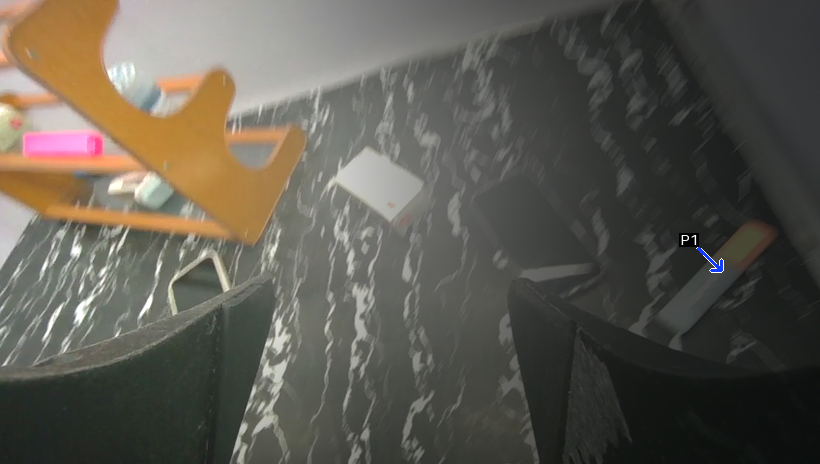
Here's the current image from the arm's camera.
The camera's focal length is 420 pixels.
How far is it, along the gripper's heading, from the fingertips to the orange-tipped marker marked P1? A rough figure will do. approximately 11 centimeters
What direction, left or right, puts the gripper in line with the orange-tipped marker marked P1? right
